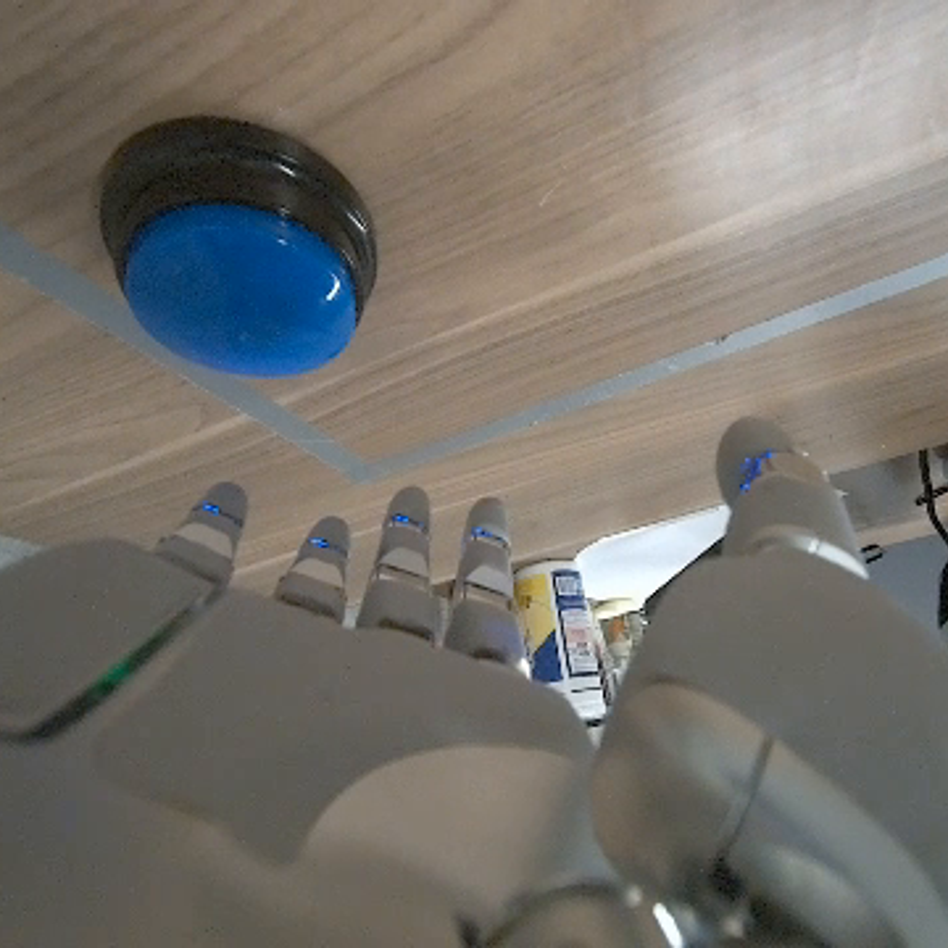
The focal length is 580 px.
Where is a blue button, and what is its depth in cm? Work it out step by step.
Location: (240, 288)
Opposite edges: (240, 206), (240, 372)
Span in the image = 372 - 206 = 166 px
Actual span ≈ 5.6 cm
Distance from the camera = focal length · actual span / span in the image = 580 · 5.6 / 166 = 19.6 cm
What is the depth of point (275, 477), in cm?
36.7
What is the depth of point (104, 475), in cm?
33.4
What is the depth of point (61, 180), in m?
0.181
